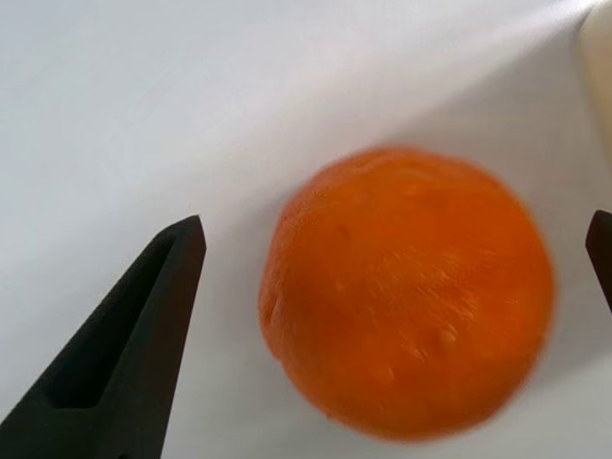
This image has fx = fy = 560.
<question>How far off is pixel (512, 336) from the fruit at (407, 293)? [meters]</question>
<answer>0.031 m</answer>
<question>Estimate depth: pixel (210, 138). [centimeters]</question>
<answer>19.5 cm</answer>
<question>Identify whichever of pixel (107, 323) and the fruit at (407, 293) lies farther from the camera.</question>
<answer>The fruit at (407, 293)</answer>
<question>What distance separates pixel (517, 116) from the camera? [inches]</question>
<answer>7.3 in</answer>
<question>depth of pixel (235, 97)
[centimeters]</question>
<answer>19.2 cm</answer>
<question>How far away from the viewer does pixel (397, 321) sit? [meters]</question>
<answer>0.130 m</answer>
